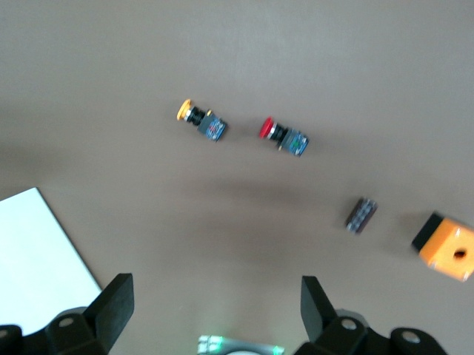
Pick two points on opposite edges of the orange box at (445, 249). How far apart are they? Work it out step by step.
Real span ≈ 8.7 cm
Opposite edges: (437, 270), (457, 222)
Span in pixels = √((457 − 437)² + (270 − 222)²) = 52 px
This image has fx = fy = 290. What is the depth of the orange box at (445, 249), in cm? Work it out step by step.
Distance from the camera = focal length × real span / span in pixels = 290 × 8.7 / 52 = 48.5 cm
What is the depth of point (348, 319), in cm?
10.7
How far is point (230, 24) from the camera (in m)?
0.450
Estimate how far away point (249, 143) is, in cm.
50.8
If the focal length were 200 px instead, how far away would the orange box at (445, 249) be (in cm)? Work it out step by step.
Distance from the camera = focal length × real span / span in pixels = 200 × 8.7 / 52 = 33.5 cm
